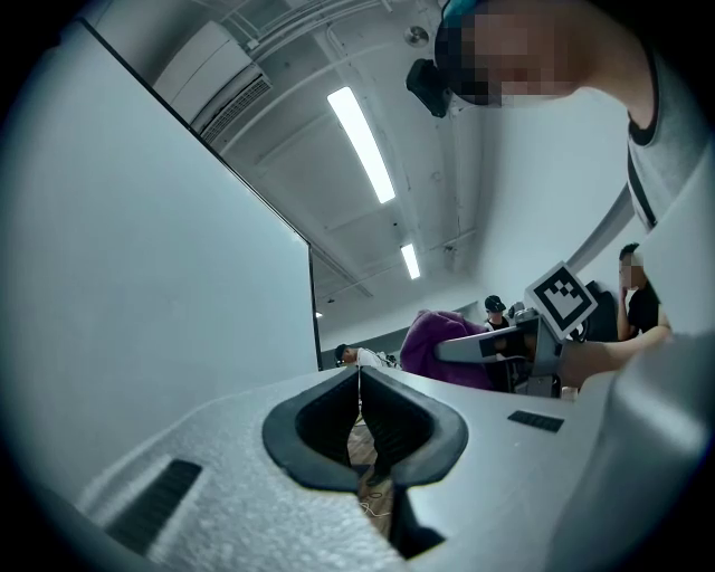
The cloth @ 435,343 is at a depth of 0.20 m.
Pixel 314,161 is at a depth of 1.76 m.
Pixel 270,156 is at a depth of 1.58 m.
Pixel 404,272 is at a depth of 4.18 m.
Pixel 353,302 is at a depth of 4.97 m.
